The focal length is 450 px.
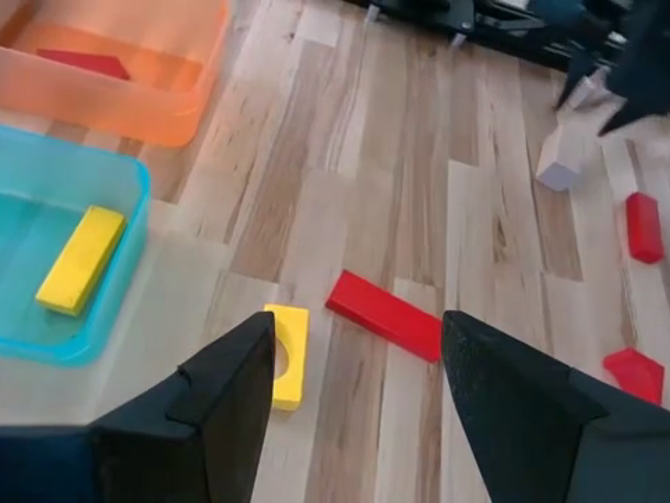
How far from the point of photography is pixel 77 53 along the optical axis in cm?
38.7

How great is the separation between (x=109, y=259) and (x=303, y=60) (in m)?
0.281

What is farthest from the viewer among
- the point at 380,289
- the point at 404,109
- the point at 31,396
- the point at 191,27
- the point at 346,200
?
the point at 404,109

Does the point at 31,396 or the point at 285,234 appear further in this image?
the point at 285,234

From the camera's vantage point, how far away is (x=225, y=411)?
0.066 metres

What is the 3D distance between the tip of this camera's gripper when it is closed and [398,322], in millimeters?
224

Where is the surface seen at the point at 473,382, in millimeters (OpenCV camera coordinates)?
(27, 26, 89)

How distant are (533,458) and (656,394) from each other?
1.120 ft

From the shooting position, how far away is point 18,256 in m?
0.295

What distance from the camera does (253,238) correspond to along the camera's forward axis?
1.140 feet

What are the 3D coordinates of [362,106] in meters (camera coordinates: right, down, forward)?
(0.027, -0.143, 0.449)

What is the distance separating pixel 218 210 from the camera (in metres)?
0.352

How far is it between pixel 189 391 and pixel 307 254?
0.287 m

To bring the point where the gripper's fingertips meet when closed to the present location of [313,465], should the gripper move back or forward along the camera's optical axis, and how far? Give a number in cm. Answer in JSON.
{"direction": "forward", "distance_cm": 17.0}

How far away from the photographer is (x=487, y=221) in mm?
416

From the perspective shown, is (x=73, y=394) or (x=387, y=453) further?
(x=387, y=453)

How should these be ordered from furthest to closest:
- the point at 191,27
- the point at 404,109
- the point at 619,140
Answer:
the point at 619,140 > the point at 404,109 > the point at 191,27

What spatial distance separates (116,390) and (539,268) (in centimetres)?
34.8

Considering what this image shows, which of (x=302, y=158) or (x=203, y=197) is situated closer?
(x=203, y=197)

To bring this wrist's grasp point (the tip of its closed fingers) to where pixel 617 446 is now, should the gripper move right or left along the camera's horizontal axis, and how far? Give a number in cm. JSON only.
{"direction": "right", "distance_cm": 2.6}

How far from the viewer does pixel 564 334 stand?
0.375m

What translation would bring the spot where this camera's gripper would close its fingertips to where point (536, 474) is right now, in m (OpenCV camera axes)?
(0.023, 0.014, -0.041)

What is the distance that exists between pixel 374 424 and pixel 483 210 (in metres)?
0.224

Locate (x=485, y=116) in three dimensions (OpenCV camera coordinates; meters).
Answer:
(0.160, -0.144, 0.487)

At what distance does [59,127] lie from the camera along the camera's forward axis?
1.150 feet

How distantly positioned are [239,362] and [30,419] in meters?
0.252

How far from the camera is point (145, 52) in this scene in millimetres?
414
